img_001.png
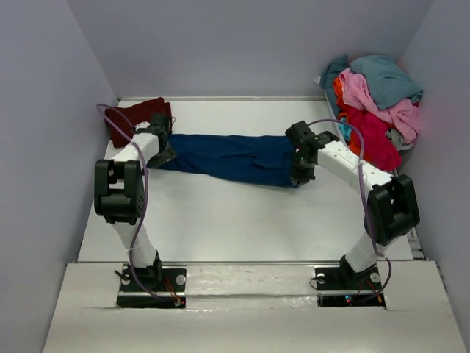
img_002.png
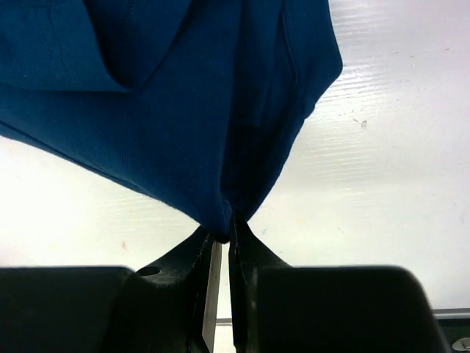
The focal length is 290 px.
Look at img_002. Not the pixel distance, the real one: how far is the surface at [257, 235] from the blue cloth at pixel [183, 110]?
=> 8.2 centimeters
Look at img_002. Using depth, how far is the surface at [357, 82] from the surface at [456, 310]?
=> 18.1 centimeters
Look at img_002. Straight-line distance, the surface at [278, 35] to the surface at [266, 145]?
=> 6.1 centimeters
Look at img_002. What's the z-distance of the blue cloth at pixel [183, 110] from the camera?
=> 15.4 centimeters
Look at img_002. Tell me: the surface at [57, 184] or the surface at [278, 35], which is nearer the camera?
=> the surface at [278, 35]
